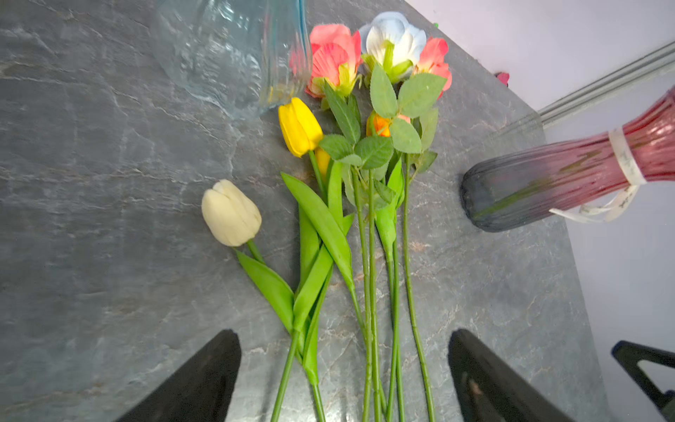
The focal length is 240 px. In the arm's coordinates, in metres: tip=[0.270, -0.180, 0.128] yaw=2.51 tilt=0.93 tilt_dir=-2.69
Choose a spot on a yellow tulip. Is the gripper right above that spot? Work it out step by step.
Yellow tulip: pixel (301, 129)
Going straight down, the gripper lands at: (264, 317)
Error right in the picture ≈ 0.005 m
Error up in the picture ≈ 0.139 m
Picture right, in the arm's axes = (cos(yaw), sin(yaw)) = (cos(2.51), sin(2.51)) = (-0.807, 0.590)
Picture up, in the arm's axes = (-sin(yaw), cos(yaw)) = (-0.590, -0.807)
Move = error right * picture right + error up * picture up = 0.005 * (-0.807, 0.590) + 0.139 * (-0.590, -0.807) = (-0.086, -0.109) m
Target = tip + move = (0.270, -0.180) + (-0.086, -0.109) = (0.184, -0.289) m
Distance to move = sqrt((-0.086)^2 + (-0.109)^2) = 0.139 m
Lined up (within 0.02 m)? 0.139 >= 0.02, so no
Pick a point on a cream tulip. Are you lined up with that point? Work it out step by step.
Cream tulip: pixel (230, 213)
Going straight down, the gripper lands at: (264, 317)
Error right in the picture ≈ -0.038 m
Error up in the picture ≈ 0.065 m
Picture right, in the arm's axes = (cos(yaw), sin(yaw)) = (cos(2.51), sin(2.51)) = (-0.807, 0.590)
Picture up, in the arm's axes = (-sin(yaw), cos(yaw)) = (-0.590, -0.807)
Move = error right * picture right + error up * picture up = -0.038 * (-0.807, 0.590) + 0.065 * (-0.590, -0.807) = (-0.008, -0.075) m
Target = tip + move = (0.270, -0.180) + (-0.008, -0.075) = (0.262, -0.255) m
Distance to move = sqrt((-0.008)^2 + (-0.075)^2) = 0.075 m
Lined up (within 0.02 m)? 0.075 >= 0.02, so no
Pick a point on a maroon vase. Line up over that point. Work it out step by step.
Maroon vase: pixel (561, 174)
Going straight down, the gripper lands at: (264, 317)
Error right in the picture ≈ 0.301 m
Error up in the picture ≈ 0.141 m
Picture right, in the arm's axes = (cos(yaw), sin(yaw)) = (cos(2.51), sin(2.51)) = (-0.807, 0.590)
Picture up, in the arm's axes = (-sin(yaw), cos(yaw)) = (-0.590, -0.807)
Move = error right * picture right + error up * picture up = 0.301 * (-0.807, 0.590) + 0.141 * (-0.590, -0.807) = (-0.326, 0.064) m
Target = tip + move = (0.270, -0.180) + (-0.326, 0.064) = (-0.056, -0.116) m
Distance to move = sqrt((-0.326)^2 + 0.064^2) = 0.332 m
Lined up before moving (within 0.02 m)? 0.332 >= 0.02, so no
